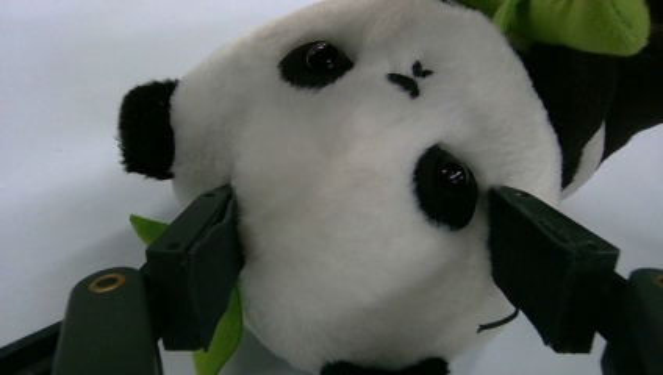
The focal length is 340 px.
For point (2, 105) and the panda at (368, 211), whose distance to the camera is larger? Point (2, 105)
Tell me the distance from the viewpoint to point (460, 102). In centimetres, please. About 8.1 centimeters
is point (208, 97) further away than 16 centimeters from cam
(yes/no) No
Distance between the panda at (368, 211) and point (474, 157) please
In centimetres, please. About 2.9 centimeters
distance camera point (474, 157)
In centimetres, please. About 8.3 centimeters
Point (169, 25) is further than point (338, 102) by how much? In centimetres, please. About 14.8 centimeters
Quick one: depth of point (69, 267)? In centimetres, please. About 13.1 centimeters
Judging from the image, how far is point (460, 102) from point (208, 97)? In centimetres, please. About 6.5 centimeters
